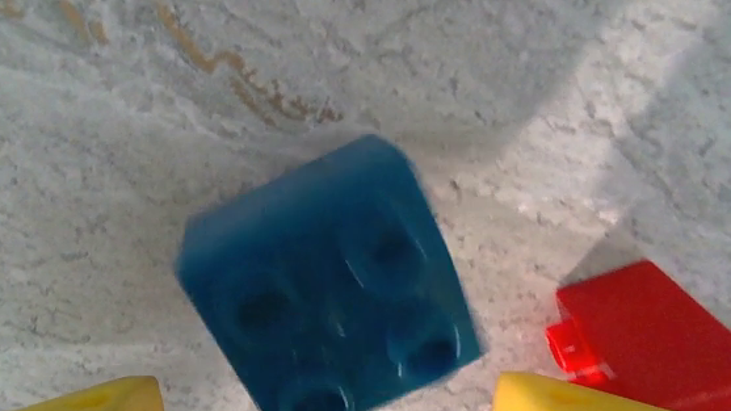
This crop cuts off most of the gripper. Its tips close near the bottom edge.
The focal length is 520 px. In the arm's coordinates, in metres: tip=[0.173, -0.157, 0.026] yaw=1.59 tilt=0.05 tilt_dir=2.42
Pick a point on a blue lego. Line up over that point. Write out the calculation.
Blue lego: pixel (320, 280)
Going straight down, the gripper lands at: (324, 402)
Offset right in the picture ~ 0.000 m
Offset up in the picture ~ 0.028 m
Picture right, in the arm's axes = (cos(yaw), sin(yaw)) = (cos(1.59), sin(1.59)) = (-0.019, 1.000)
Picture up, in the arm's axes = (-sin(yaw), cos(yaw)) = (-1.000, -0.019)
Move = offset right * picture right + offset up * picture up = 0.000 * (-0.019, 1.000) + 0.028 * (-1.000, -0.019) = (-0.028, -0.001) m
Target = tip + move = (0.173, -0.157) + (-0.028, -0.001) = (0.145, -0.158) m
Length of the move = sqrt((-0.028)**2 + (-0.001)**2) = 0.028 m
Lined up before moving (within 0.02 m)? 0.028 >= 0.02, so no
